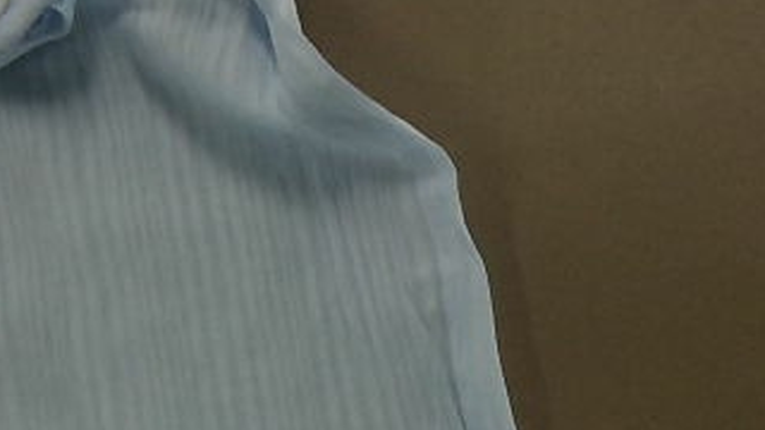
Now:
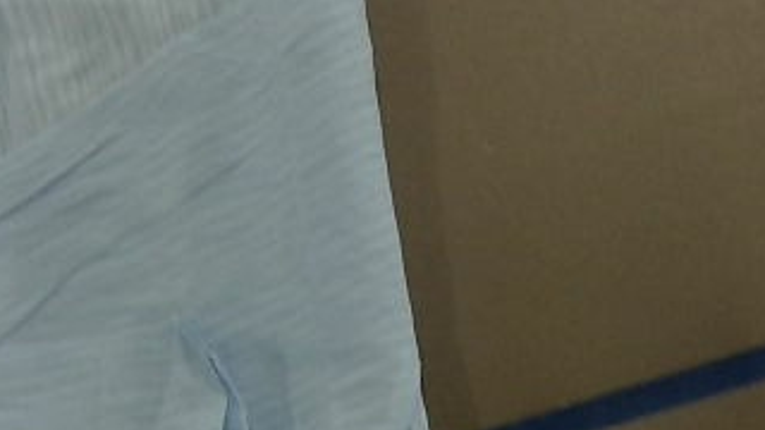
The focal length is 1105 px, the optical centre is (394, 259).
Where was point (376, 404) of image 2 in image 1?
out of view
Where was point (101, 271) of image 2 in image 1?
out of view
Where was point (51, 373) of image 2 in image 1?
out of view
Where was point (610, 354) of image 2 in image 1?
out of view
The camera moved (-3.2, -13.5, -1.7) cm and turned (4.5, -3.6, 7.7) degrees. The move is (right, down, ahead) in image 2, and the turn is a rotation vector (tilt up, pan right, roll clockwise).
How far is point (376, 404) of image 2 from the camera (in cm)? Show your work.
In image 1: out of view, so can't triangulate
Depth by eye ≈ 32.7 cm
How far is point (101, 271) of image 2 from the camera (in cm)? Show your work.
In image 1: out of view, so can't triangulate
Depth by eye ≈ 37.2 cm
